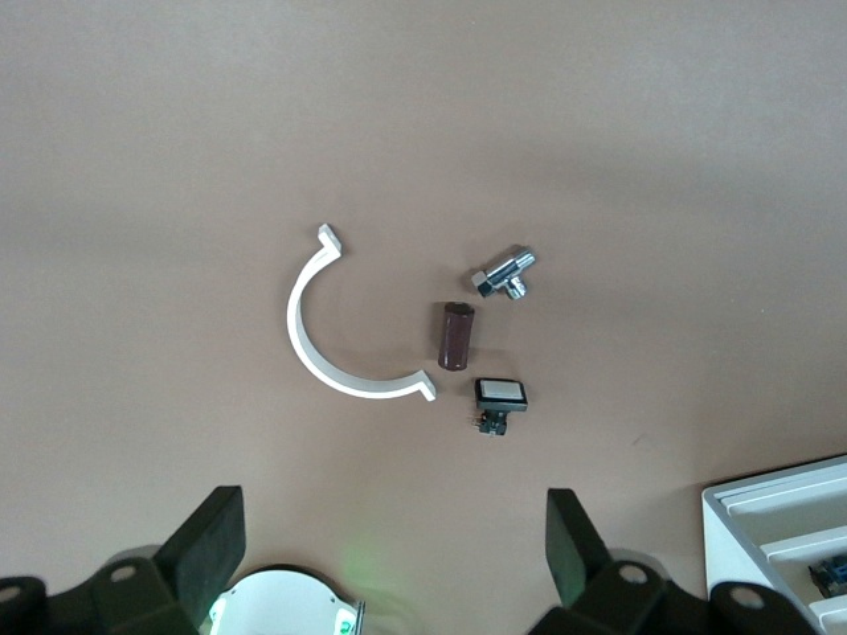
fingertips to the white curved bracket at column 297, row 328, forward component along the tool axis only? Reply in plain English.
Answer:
That'd be 322 mm.
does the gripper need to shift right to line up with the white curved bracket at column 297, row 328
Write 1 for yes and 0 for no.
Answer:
0
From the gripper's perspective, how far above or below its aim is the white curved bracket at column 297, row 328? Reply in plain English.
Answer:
Go 29 mm up.
